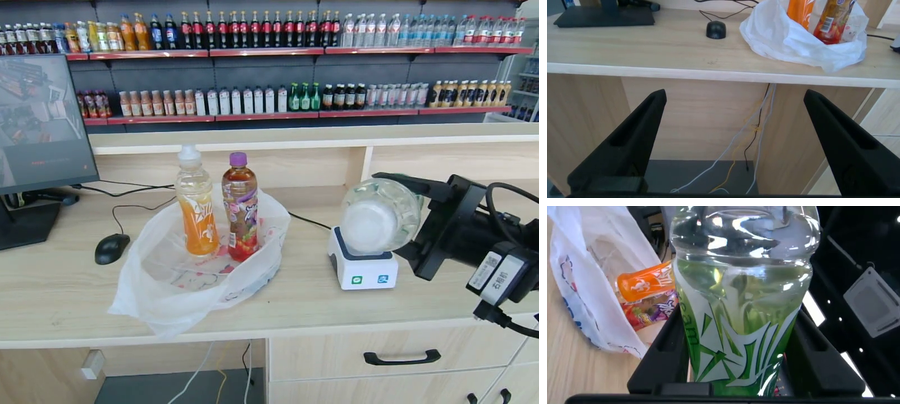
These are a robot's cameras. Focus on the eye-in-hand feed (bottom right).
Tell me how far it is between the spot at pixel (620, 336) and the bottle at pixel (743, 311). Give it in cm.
28.7 cm or so.
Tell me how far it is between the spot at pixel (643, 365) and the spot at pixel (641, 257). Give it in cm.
44.6 cm or so.
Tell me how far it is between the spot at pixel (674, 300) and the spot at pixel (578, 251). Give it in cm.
15.4 cm or so.
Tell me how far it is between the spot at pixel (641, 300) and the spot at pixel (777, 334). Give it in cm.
32.8 cm or so.
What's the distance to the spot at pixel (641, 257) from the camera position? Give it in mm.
That's 455 mm.
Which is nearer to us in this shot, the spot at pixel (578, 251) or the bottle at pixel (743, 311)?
The bottle at pixel (743, 311), by the look of it.
